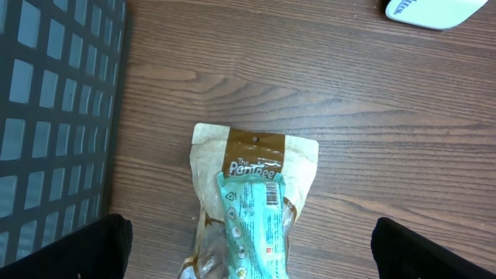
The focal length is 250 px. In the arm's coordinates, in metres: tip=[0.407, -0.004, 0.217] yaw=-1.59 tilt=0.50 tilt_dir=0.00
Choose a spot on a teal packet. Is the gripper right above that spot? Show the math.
Teal packet: pixel (252, 194)
Going straight down, the gripper lands at: (248, 177)
Gap right in the image ≈ 0.004 m
Gap up in the image ≈ -0.016 m
Image right, in the arm's axes = (cos(yaw), sin(yaw)) = (cos(-1.59), sin(-1.59)) = (-0.019, -1.000)
Image up, in the arm's axes = (-sin(yaw), cos(yaw)) = (1.000, -0.019)
Move = gap right × image right + gap up × image up = 0.004 × (-0.019, -1.000) + (-0.016) × (1.000, -0.019) = (-0.016, -0.004) m
New position = tip + move = (0.407, -0.004) + (-0.016, -0.004) = (0.391, -0.008) m
Length of the move = √((-0.016)² + (-0.004)²) = 0.016 m
Lined up (within 0.02 m)? 0.016 < 0.02, so yes
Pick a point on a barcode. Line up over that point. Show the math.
Barcode: pixel (271, 185)
Going straight down, the gripper lands at: (248, 177)
Gap right in the image ≈ 0.025 m
Gap up in the image ≈ -0.009 m
Image right, in the arm's axes = (cos(yaw), sin(yaw)) = (cos(-1.59), sin(-1.59)) = (-0.019, -1.000)
Image up, in the arm's axes = (-sin(yaw), cos(yaw)) = (1.000, -0.019)
Move = gap right × image right + gap up × image up = 0.025 × (-0.019, -1.000) + (-0.009) × (1.000, -0.019) = (-0.009, -0.025) m
New position = tip + move = (0.407, -0.004) + (-0.009, -0.025) = (0.398, -0.029) m
Length of the move = √((-0.009)² + (-0.025)²) = 0.027 m
Lined up before moving (within 0.02 m)? 0.027 ≥ 0.02, so no
